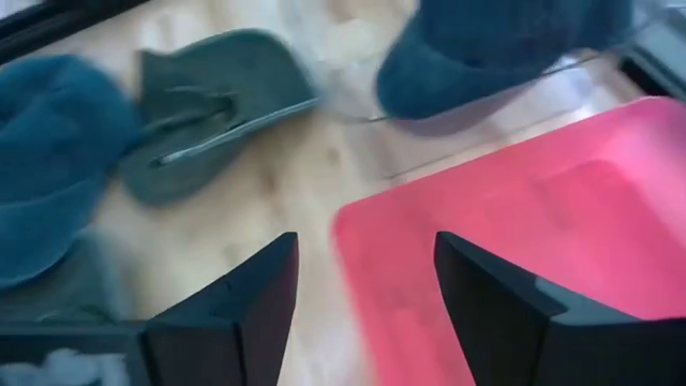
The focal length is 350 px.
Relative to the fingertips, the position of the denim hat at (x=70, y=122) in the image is higher.
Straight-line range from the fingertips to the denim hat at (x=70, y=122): 14in.
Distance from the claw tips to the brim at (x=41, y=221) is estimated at 14in.
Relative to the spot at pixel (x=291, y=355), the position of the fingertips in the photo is higher.
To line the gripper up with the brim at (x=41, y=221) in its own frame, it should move 12in to the left and 3in down.
